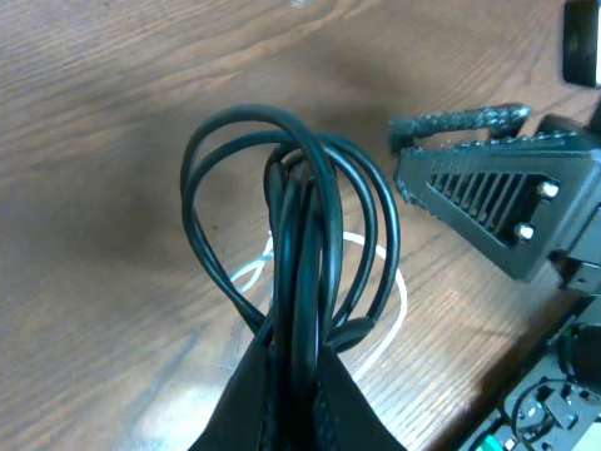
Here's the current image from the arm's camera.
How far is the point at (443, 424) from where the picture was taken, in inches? 14.2
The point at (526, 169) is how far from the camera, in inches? 6.9
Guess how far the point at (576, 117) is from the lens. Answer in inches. 19.3
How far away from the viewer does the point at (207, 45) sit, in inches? 15.9
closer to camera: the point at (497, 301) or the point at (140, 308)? point at (140, 308)
